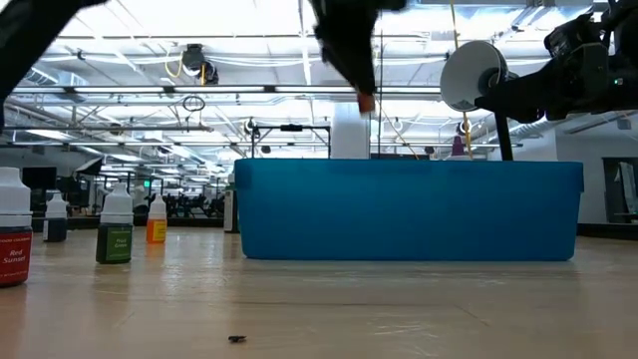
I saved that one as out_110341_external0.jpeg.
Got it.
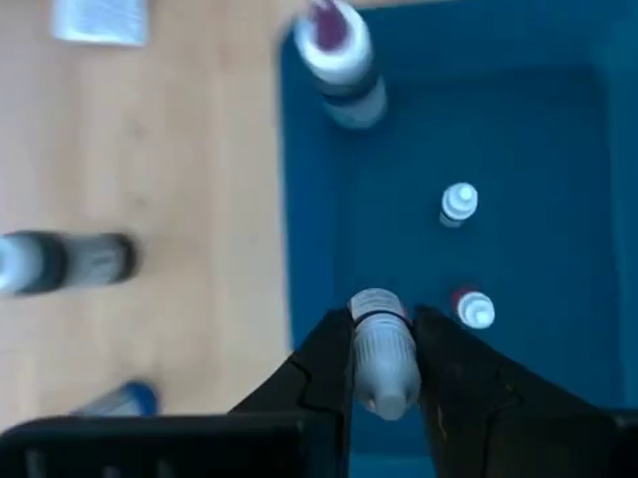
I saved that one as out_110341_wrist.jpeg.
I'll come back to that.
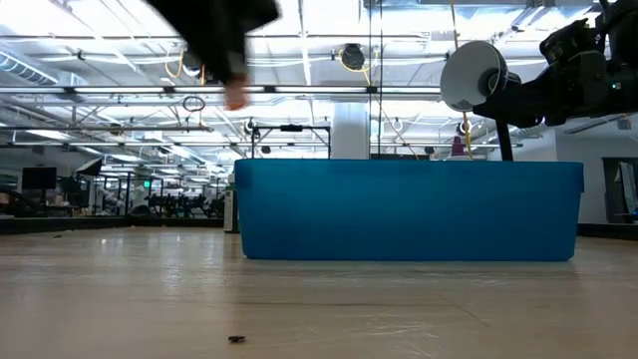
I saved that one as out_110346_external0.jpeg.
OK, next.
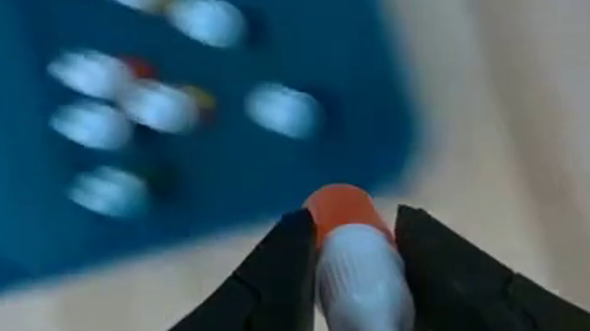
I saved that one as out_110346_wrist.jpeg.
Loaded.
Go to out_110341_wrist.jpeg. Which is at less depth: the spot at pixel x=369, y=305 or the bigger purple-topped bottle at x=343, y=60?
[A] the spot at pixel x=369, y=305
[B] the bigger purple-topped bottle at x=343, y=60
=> A
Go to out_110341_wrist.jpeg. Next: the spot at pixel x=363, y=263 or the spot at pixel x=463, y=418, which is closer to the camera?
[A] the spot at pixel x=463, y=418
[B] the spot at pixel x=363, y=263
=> A
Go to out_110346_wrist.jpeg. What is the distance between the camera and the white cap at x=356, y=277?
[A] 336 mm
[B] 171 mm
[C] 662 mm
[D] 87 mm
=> D
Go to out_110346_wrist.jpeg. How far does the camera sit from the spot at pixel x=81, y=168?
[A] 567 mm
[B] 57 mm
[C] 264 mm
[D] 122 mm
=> C
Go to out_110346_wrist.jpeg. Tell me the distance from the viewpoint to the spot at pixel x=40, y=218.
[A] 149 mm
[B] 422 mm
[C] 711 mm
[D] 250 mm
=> D
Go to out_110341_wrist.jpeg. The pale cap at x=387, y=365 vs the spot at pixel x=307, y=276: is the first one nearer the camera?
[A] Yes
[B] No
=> A
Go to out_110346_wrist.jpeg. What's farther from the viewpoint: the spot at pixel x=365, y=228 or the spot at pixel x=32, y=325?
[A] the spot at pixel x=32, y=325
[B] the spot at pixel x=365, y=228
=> A
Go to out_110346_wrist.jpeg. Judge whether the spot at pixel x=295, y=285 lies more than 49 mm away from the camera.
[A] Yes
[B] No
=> A
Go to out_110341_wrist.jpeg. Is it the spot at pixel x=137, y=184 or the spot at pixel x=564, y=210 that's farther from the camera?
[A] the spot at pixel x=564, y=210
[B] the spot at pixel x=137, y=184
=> B
